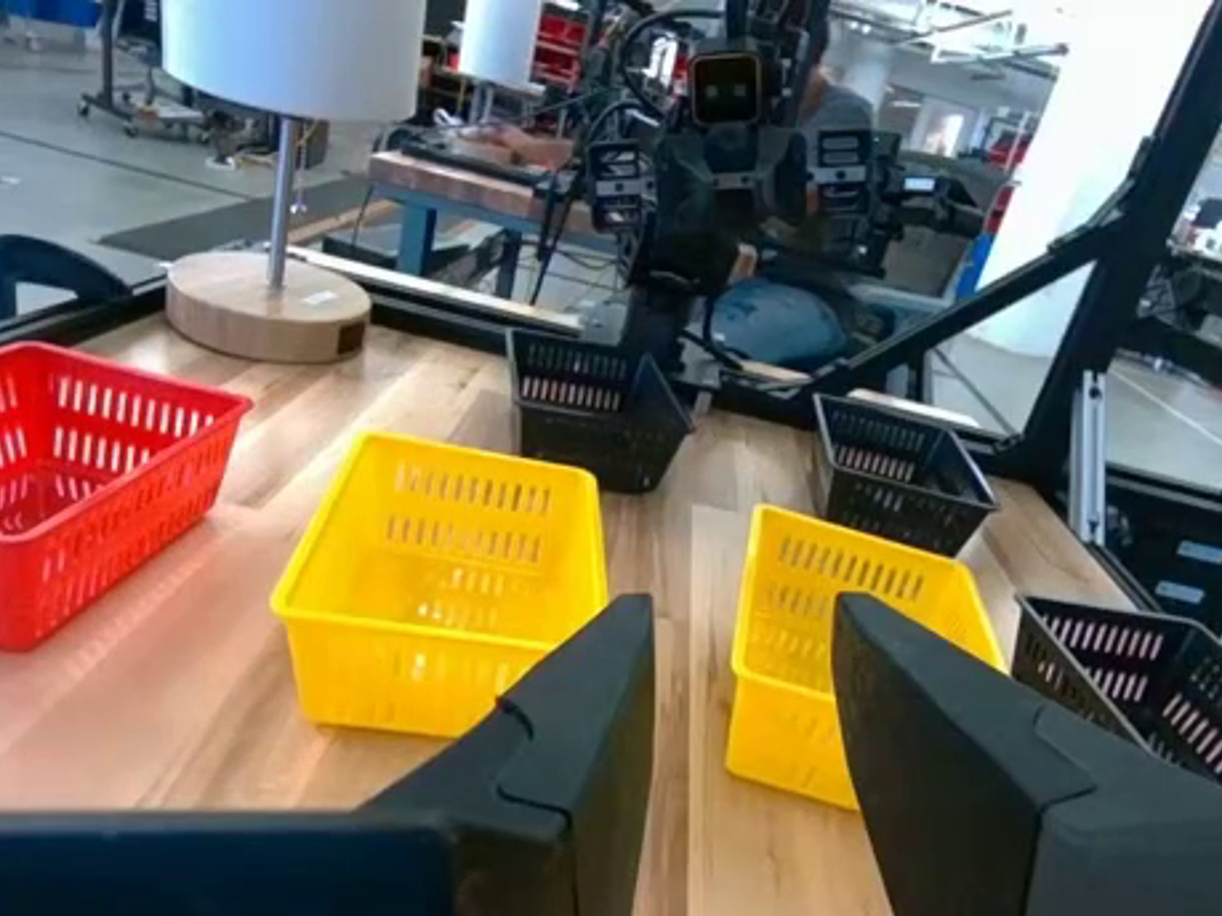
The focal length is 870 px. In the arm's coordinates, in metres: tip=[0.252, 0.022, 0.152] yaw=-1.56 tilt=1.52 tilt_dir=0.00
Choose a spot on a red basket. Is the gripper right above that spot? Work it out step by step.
Red basket: pixel (22, 467)
Spot straight below the gripper: below the image
Offset right in the image ≈ -0.278 m
Offset up in the image ≈ 0.264 m
Image right, in the arm's axes = (cos(yaw), sin(yaw)) = (cos(-1.56), sin(-1.56)) = (0.011, -1.000)
Image up, in the arm's axes = (-sin(yaw), cos(yaw)) = (1.000, 0.011)
Move = offset right * image right + offset up * image up = -0.278 * (0.011, -1.000) + 0.264 * (1.000, 0.011) = (0.261, 0.281) m
Goal = tip + move = (0.252, 0.022) + (0.261, 0.281) = (0.513, 0.303) m
Distance to move = sqrt(0.261^2 + 0.281^2) = 0.384 m
Lined up (within 0.02 m)? 0.384 >= 0.02, so no
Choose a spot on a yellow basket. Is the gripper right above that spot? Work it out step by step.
Yellow basket: pixel (443, 581)
Spot straight below the gripper: below the image
Offset right in the image ≈ -0.084 m
Offset up in the image ≈ 0.267 m
Image right, in the arm's axes = (cos(yaw), sin(yaw)) = (cos(-1.56), sin(-1.56)) = (0.011, -1.000)
Image up, in the arm's axes = (-sin(yaw), cos(yaw)) = (1.000, 0.011)
Move = offset right * image right + offset up * image up = -0.084 * (0.011, -1.000) + 0.267 * (1.000, 0.011) = (0.266, 0.087) m
Goal = tip + move = (0.252, 0.022) + (0.266, 0.087) = (0.518, 0.109) m
Distance to move = sqrt(0.266^2 + 0.087^2) = 0.280 m
Lined up (within 0.02 m)? 0.280 >= 0.02, so no
